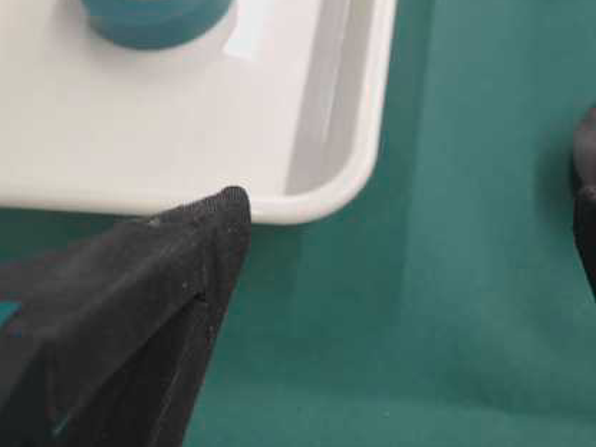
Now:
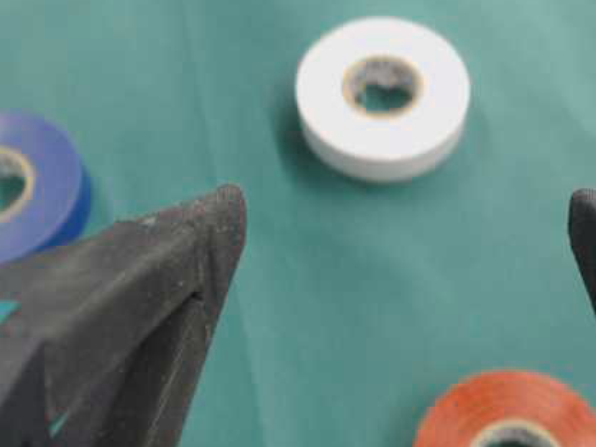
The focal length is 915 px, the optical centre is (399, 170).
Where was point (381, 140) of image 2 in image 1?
out of view
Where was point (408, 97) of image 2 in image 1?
out of view
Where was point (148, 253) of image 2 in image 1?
on the gripper
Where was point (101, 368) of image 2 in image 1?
on the gripper
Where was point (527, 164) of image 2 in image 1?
out of view
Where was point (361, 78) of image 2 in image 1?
out of view
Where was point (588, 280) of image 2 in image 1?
on the gripper
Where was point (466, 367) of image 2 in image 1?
out of view
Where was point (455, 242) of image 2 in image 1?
out of view
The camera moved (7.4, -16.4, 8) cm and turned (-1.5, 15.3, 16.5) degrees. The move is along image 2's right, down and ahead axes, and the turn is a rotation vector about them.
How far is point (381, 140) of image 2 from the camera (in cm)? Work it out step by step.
In image 1: out of view, so can't triangulate
Estimated depth ≈ 39.1 cm
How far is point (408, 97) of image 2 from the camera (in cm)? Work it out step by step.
In image 1: out of view, so can't triangulate
Estimated depth ≈ 42.4 cm
